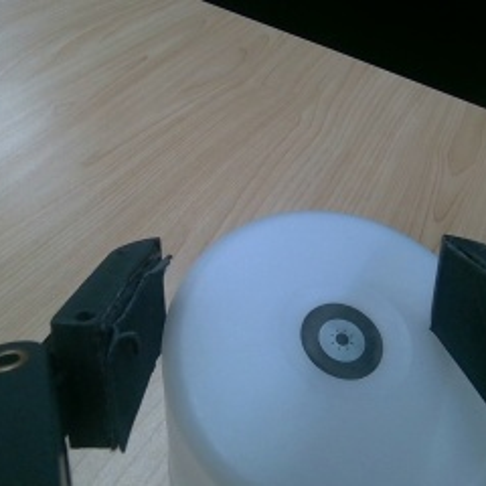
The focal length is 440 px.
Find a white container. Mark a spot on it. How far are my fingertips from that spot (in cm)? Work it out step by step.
Where the fingertips would meet: pixel (291, 272), depth ≈ 11.4 cm
White container: pixel (347, 410), depth ≈ 7.8 cm
Ahead = object depth - fingertip depth = 7.8 - 11.4 = -3.6 cm
Right of the fingertips ≈ 0.7 cm
Down from the fingertips ≈ 2.2 cm
Straight-line distance = √(ahead² + right² + down²) = √((-3.6)² + 0.7² + 2.2²) = 4.3 cm
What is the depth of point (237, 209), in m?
0.29
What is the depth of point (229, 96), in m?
0.37
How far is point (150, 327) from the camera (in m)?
0.09
